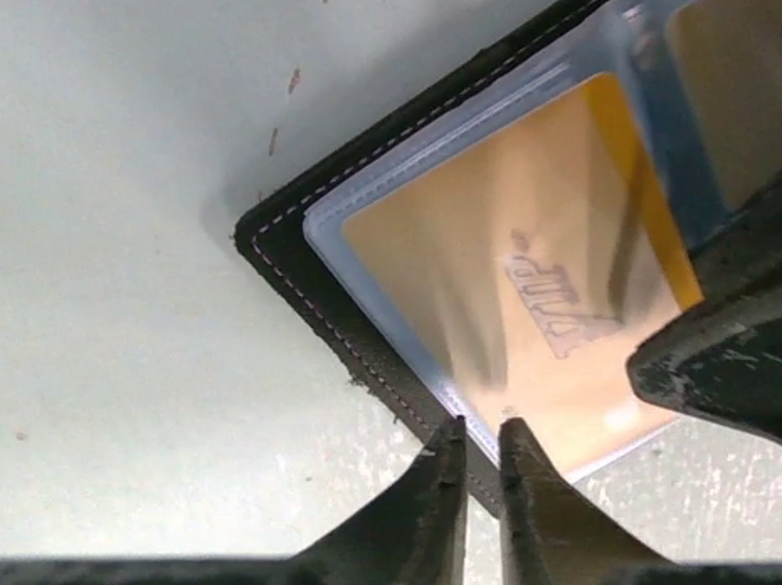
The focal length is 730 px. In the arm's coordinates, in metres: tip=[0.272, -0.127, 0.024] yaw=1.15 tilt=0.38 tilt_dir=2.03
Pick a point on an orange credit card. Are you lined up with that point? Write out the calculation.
Orange credit card: pixel (528, 301)
Where the gripper would land: (471, 408)
Error right in the picture ≈ 0.012 m
Error up in the picture ≈ 0.026 m
Picture right, in the arm's axes = (cos(yaw), sin(yaw)) = (cos(1.15), sin(1.15)) = (0.408, 0.913)
Picture up, in the arm's axes = (-sin(yaw), cos(yaw)) = (-0.913, 0.408)
Move = error right * picture right + error up * picture up = 0.012 * (0.408, 0.913) + 0.026 * (-0.913, 0.408) = (-0.019, 0.022) m
Goal = tip + move = (0.272, -0.127) + (-0.019, 0.022) = (0.253, -0.105) m
Distance to move = sqrt((-0.019)^2 + 0.022^2) = 0.029 m
Lined up (within 0.02 m)? 0.029 >= 0.02, so no
